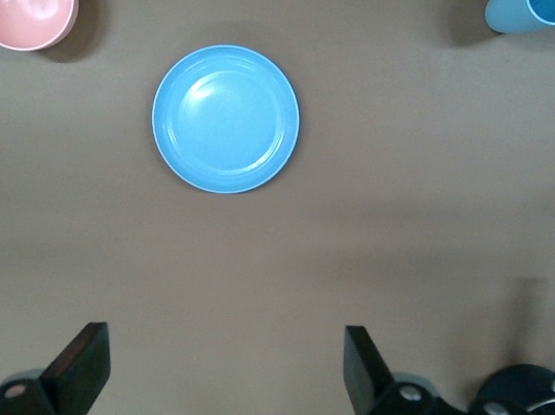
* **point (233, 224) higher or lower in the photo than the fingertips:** higher
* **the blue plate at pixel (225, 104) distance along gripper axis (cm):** 41.4
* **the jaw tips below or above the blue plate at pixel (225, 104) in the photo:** below
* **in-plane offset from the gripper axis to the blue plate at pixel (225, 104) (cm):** left 2.9, up 13.1
